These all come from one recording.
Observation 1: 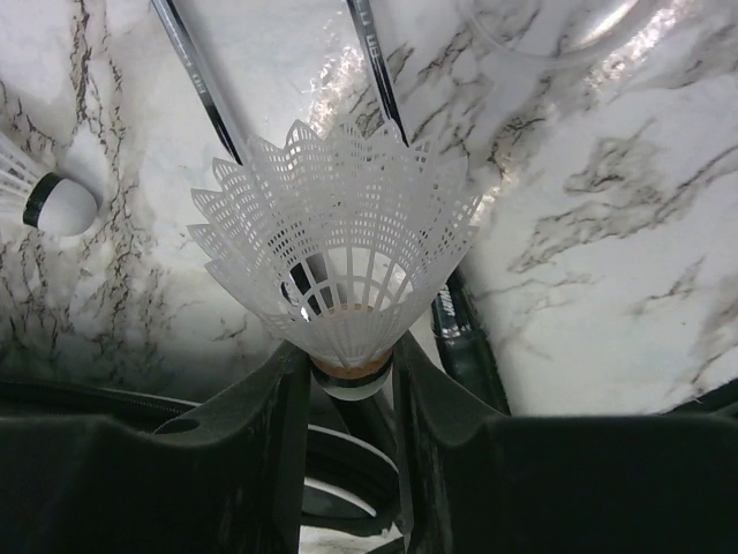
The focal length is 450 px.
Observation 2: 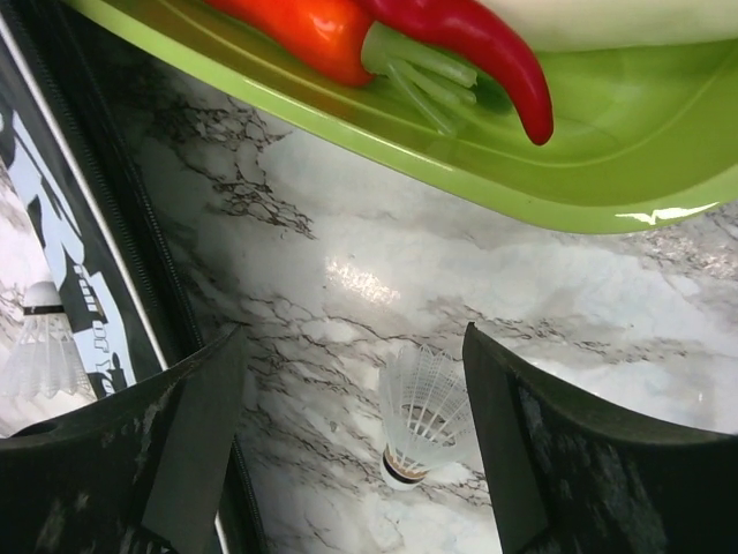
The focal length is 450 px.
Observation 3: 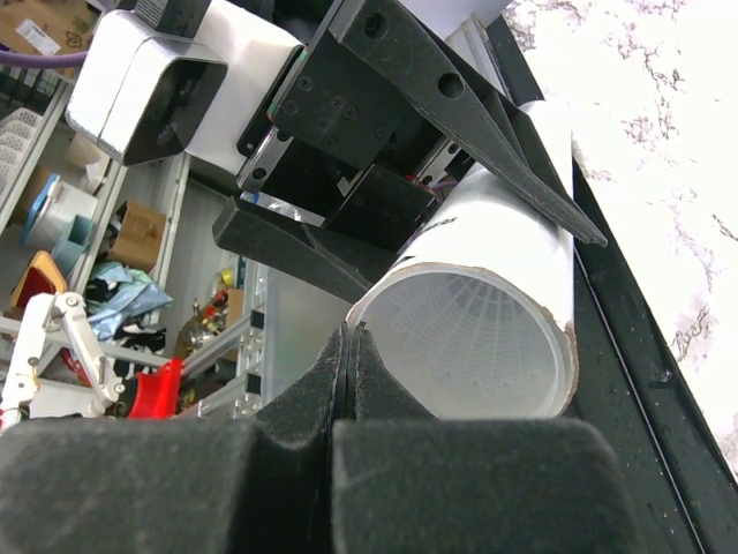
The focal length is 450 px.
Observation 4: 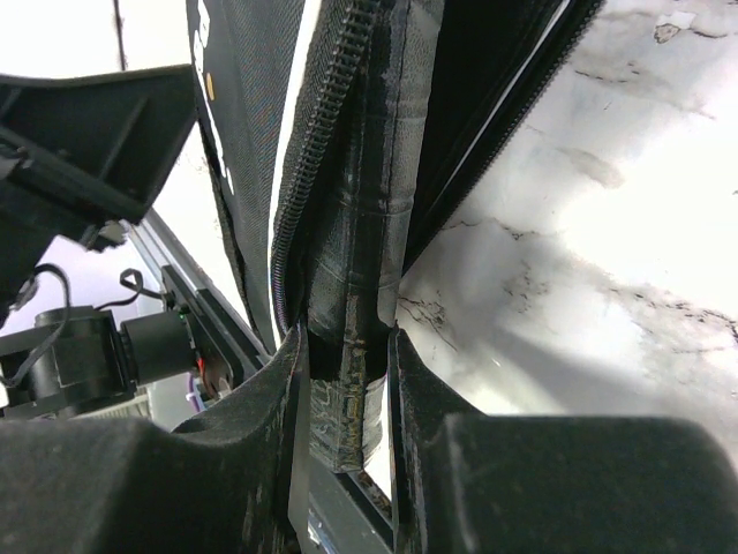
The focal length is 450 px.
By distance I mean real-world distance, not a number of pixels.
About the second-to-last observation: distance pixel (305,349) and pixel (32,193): The distance from pixel (305,349) to pixel (32,193) is 1912 mm.
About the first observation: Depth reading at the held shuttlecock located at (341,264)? By my estimate, the held shuttlecock located at (341,264) is 148 mm from the camera.
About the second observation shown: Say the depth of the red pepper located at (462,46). The red pepper located at (462,46) lies at roughly 149 mm from the camera.
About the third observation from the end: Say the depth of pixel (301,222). Along the camera's viewing axis, pixel (301,222) is 253 mm out.
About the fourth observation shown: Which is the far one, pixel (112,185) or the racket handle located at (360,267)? Seen from the camera, of pixel (112,185) and the racket handle located at (360,267) the further one is pixel (112,185).
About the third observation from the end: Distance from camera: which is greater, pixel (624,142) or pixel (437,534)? Between pixel (624,142) and pixel (437,534), the one lying at greater depth is pixel (437,534).
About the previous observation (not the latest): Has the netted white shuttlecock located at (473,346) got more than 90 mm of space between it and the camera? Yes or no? Yes.
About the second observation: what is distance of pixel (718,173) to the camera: The camera is separated from pixel (718,173) by 122 mm.
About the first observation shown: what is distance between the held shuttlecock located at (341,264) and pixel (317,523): The actual distance between the held shuttlecock located at (341,264) and pixel (317,523) is close to 162 mm.
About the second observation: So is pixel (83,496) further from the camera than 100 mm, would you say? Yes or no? No.
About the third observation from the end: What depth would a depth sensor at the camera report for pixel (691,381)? In camera coordinates, pixel (691,381) has a depth of 207 mm.
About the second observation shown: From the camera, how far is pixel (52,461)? The image puts pixel (52,461) at a depth of 58 mm.
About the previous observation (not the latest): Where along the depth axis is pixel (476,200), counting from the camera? Pixel (476,200) sits 173 mm from the camera.
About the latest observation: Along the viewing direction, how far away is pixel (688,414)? The depth of pixel (688,414) is 109 mm.
